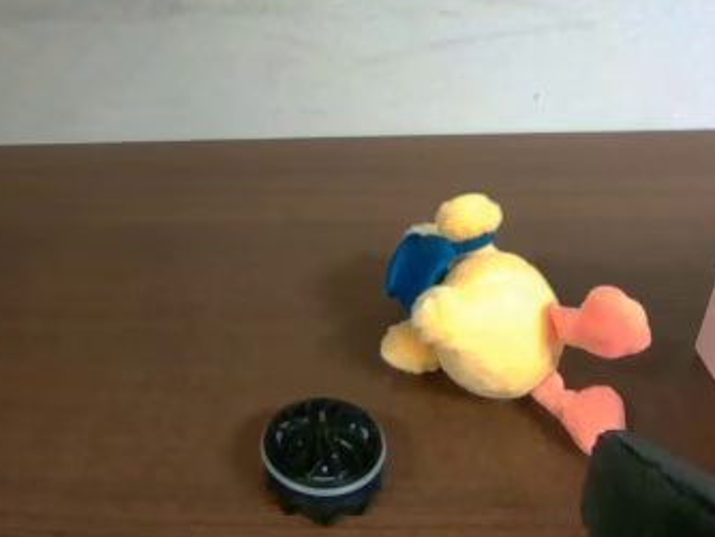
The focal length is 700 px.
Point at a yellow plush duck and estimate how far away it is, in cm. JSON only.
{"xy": [489, 328], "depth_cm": 30.5}
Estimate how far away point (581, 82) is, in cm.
57.6
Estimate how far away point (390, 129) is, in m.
0.61
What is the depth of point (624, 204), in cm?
48.6
